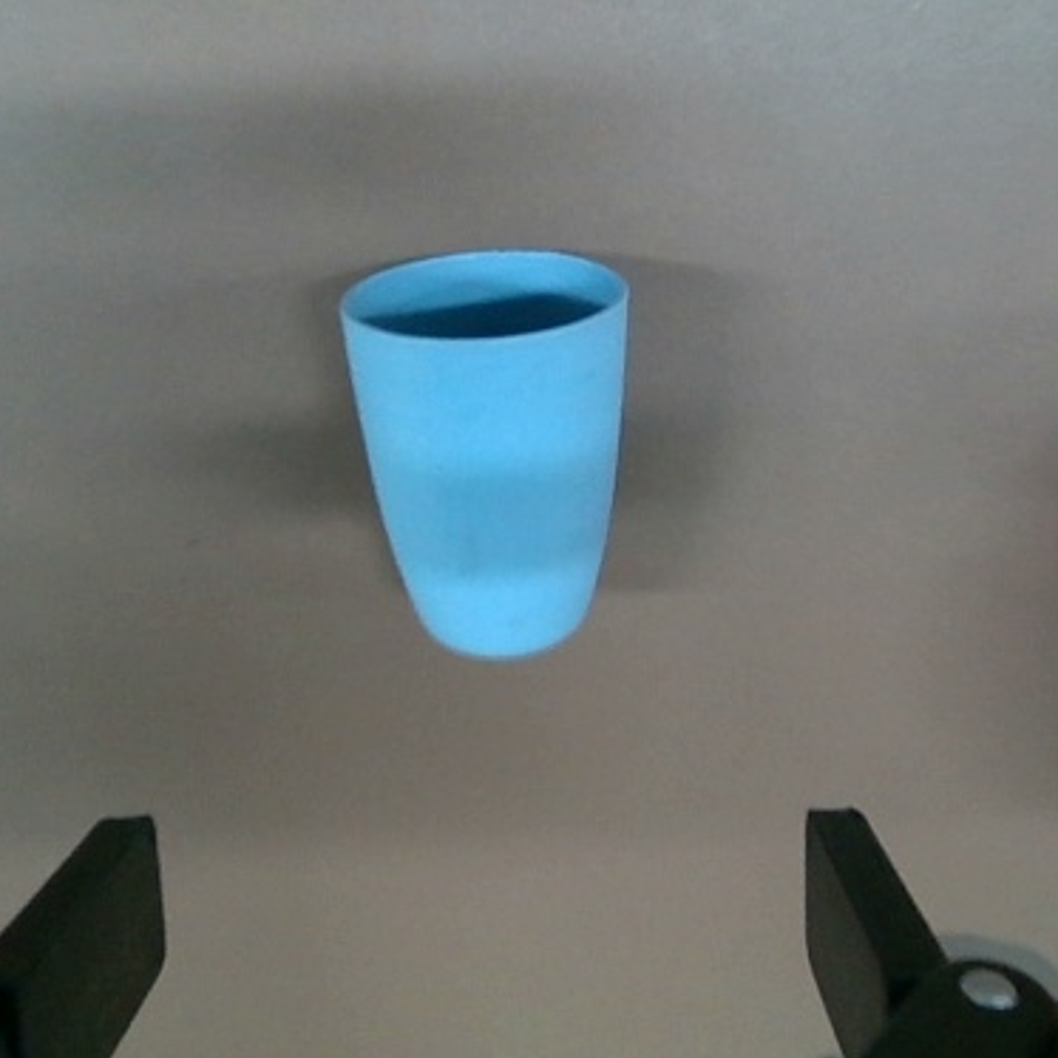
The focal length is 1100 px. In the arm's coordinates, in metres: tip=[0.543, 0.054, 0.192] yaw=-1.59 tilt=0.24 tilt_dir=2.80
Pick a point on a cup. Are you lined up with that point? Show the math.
Cup: pixel (486, 449)
Going straight down, the gripper lands at: (548, 494)
Error right in the picture ≈ -0.014 m
Error up in the picture ≈ 0.014 m
Picture right, in the arm's axes = (cos(yaw), sin(yaw)) = (cos(-1.59), sin(-1.59)) = (-0.019, -1.000)
Picture up, in the arm's axes = (-sin(yaw), cos(yaw)) = (1.000, -0.019)
Move = error right × picture right + error up × picture up = -0.014 × (-0.019, -1.000) + 0.014 × (1.000, -0.019) = (0.014, 0.014) m
Target = tip + move = (0.543, 0.054) + (0.014, 0.014) = (0.557, 0.068) m
Distance to move = √(0.014² + 0.014²) = 0.01980 m
Lined up (within 0.02 m)? 0.01980 < 0.02, so yes
